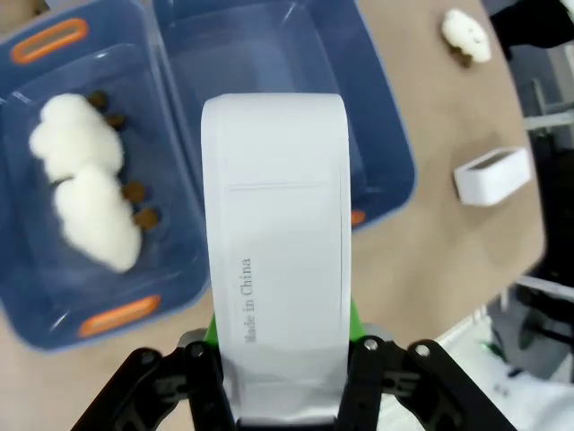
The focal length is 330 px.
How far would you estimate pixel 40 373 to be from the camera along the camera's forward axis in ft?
0.926

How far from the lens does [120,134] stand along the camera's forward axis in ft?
0.986

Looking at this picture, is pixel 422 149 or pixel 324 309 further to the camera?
pixel 422 149

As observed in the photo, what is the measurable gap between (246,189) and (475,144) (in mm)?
487

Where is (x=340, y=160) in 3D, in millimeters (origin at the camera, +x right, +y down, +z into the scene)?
(17, -19, 101)

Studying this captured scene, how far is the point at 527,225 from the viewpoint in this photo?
0.510m

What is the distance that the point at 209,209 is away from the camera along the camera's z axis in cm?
10.1

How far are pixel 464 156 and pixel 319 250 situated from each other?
0.443 metres

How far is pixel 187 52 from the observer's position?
0.309 metres

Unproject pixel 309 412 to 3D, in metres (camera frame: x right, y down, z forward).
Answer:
(0.009, 0.075, 0.111)

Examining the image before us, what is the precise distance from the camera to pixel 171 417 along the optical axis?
0.335 meters

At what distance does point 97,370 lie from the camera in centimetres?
30.6

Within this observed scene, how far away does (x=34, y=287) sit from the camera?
10.26 inches

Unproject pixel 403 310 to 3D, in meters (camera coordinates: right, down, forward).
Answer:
(0.162, 0.125, 0.422)

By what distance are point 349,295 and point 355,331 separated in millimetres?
20

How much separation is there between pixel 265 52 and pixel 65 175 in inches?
9.85

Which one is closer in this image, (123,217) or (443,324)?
(123,217)

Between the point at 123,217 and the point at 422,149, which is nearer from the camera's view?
the point at 123,217

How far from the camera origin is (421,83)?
1.357 feet

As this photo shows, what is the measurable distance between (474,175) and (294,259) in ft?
1.283

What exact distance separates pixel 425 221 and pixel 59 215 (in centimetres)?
45.4

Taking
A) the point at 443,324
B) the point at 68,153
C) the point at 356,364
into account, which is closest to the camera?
the point at 356,364

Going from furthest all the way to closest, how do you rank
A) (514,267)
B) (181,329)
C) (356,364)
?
1. (514,267)
2. (181,329)
3. (356,364)
